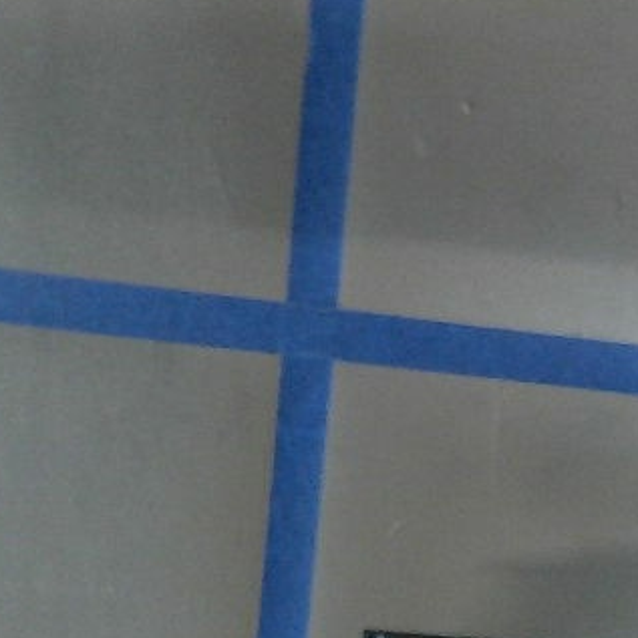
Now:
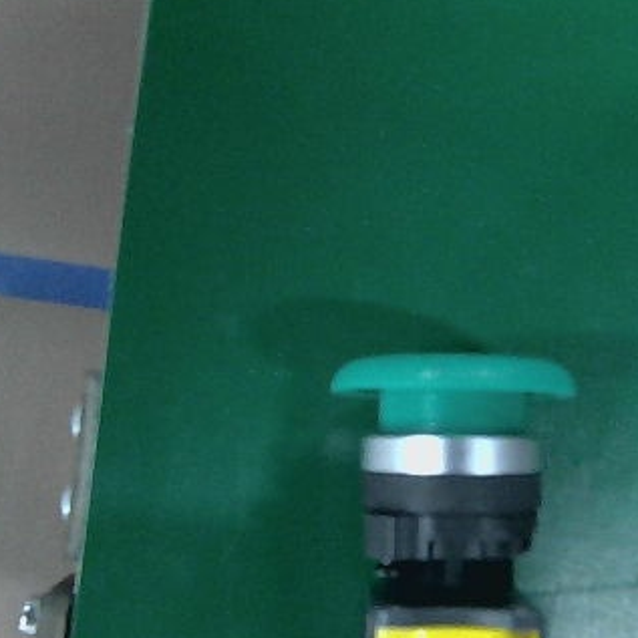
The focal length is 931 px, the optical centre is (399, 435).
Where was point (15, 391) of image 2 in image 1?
out of view
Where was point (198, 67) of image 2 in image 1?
out of view
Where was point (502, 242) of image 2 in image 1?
out of view
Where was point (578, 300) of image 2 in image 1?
out of view
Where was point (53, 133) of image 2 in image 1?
out of view
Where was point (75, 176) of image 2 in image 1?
out of view
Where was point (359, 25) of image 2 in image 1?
out of view
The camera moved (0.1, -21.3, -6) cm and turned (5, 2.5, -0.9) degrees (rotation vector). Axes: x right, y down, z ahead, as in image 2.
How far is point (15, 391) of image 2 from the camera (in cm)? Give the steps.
Same point in image 1: out of view, so can't triangulate
Depth by eye ≈ 22.8 cm
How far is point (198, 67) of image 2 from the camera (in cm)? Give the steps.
Same point in image 1: out of view, so can't triangulate
Depth by eye ≈ 16.2 cm
